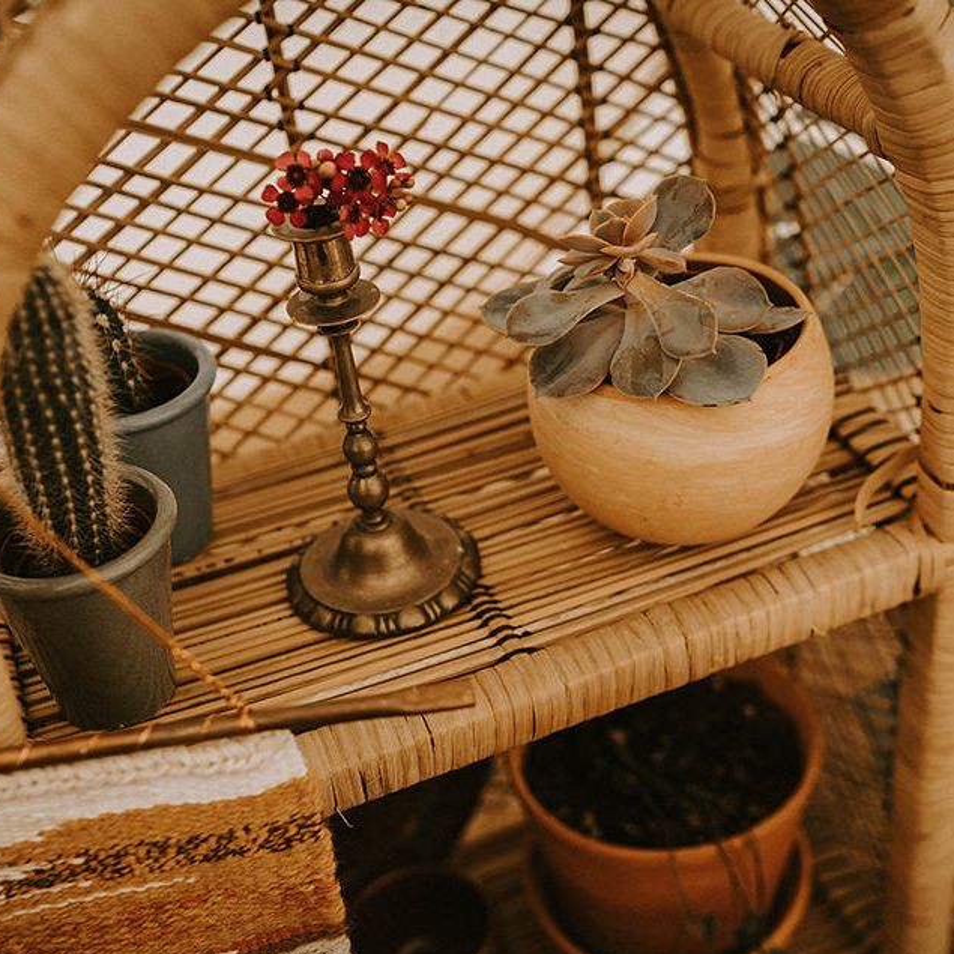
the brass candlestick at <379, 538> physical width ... 0.06 metres
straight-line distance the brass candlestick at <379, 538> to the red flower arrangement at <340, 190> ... 0.15 metres
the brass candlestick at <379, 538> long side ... 0.16 metres
